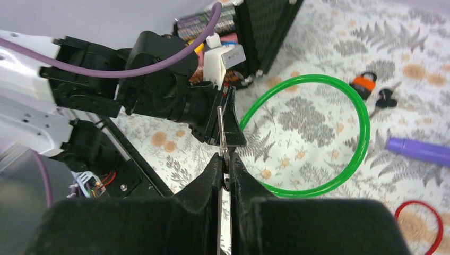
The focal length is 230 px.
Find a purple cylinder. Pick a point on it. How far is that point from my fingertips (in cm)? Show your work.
Where the fingertips would meet: pixel (225, 158), depth ≈ 14.9 cm
Purple cylinder: pixel (429, 152), depth ≈ 37.2 cm
Forward = object depth - fingertip depth = 37.2 - 14.9 = 22.3 cm
Right of the fingertips ≈ 33.1 cm
Down from the fingertips ≈ 1.9 cm
Distance = sqrt(forward^2 + right^2 + down^2) = sqrt(22.3^2 + 33.1^2 + 1.9^2) = 40.0 cm
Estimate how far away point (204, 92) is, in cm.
33.9
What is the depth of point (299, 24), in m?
0.614
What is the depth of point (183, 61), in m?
0.256
